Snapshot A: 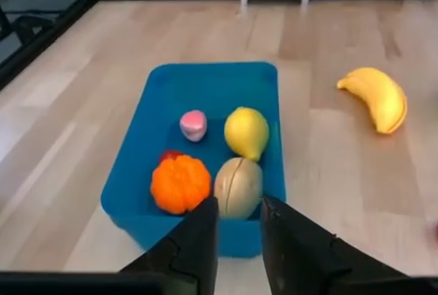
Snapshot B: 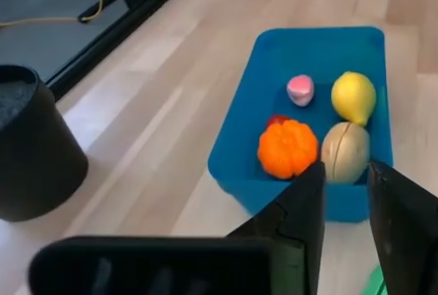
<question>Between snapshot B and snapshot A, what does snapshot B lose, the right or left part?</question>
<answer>Right.</answer>
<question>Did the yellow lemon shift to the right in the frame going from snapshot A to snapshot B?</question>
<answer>Yes.</answer>
